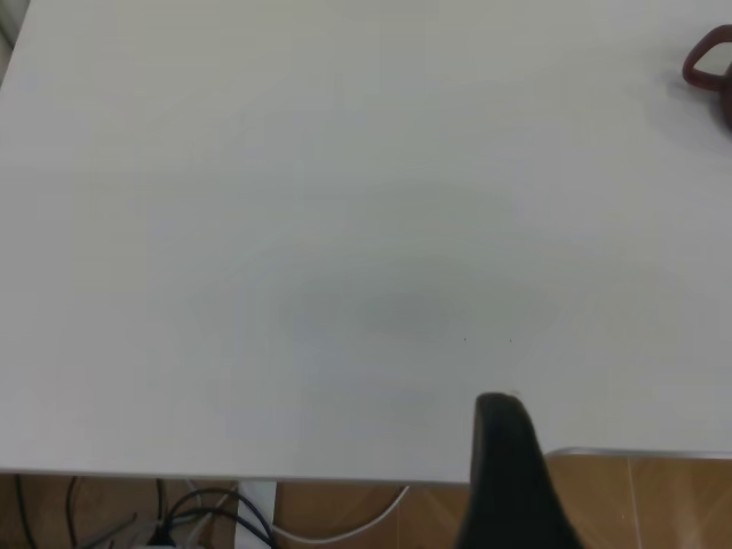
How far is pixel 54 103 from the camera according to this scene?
600 millimetres

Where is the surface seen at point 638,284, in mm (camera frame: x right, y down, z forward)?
(195, 1, 519)

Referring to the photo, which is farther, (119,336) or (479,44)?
(479,44)

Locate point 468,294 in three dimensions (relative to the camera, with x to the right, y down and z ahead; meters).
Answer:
(0.070, 0.009, 0.519)

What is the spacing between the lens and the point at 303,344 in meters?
0.505

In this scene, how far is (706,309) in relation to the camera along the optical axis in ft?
1.671

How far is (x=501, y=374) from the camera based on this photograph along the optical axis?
493 mm

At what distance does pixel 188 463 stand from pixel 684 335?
1.168 ft

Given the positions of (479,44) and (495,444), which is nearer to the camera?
(495,444)

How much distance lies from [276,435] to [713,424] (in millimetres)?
294

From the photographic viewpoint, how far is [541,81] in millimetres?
598

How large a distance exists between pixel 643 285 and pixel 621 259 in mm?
25

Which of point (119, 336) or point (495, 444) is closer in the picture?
point (495, 444)

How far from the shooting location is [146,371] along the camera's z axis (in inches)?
19.67

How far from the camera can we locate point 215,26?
2.073ft

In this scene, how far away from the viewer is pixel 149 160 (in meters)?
0.574

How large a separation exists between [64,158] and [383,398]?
0.329 m

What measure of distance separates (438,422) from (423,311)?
82mm

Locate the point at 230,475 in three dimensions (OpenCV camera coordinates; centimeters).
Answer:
(-9.5, 12.8, 46.9)

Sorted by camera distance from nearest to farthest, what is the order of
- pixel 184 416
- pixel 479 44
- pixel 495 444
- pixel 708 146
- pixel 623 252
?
pixel 495 444, pixel 184 416, pixel 623 252, pixel 708 146, pixel 479 44

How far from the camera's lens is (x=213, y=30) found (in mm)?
631

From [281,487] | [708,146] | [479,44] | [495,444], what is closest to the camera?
[495,444]

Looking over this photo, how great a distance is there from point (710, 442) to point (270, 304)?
0.317 m
